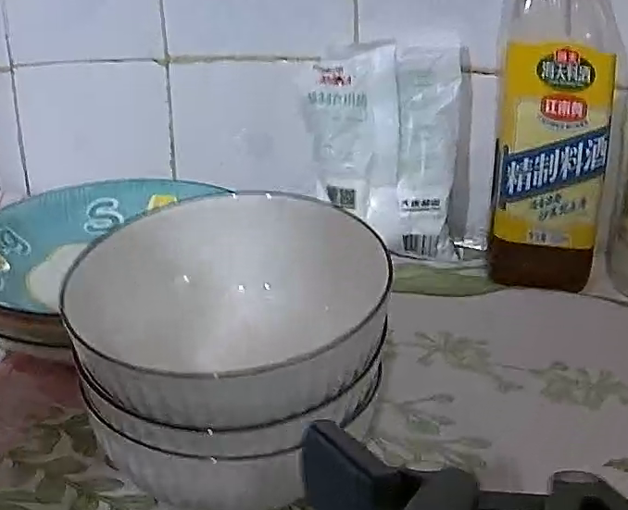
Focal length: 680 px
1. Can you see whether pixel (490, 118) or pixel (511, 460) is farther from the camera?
pixel (490, 118)
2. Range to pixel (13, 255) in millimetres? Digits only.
426
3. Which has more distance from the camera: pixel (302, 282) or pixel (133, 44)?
pixel (133, 44)
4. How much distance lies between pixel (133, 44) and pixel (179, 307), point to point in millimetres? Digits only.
319
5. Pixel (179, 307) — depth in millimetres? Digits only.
286
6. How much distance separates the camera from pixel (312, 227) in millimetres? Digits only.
283
